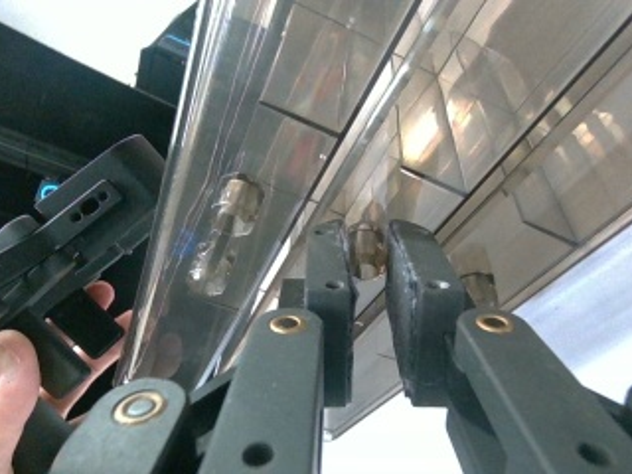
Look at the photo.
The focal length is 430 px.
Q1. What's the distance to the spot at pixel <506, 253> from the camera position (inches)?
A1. About 3.6 inches.

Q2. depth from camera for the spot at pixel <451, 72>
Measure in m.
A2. About 0.077 metres.

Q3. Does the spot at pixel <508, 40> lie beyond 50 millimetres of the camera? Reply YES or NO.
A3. YES.

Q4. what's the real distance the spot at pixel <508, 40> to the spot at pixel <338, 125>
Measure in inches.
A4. About 1.3 inches.

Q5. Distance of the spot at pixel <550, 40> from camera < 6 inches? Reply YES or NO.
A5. YES.

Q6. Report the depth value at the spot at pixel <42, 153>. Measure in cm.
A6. About 116.1 centimetres.

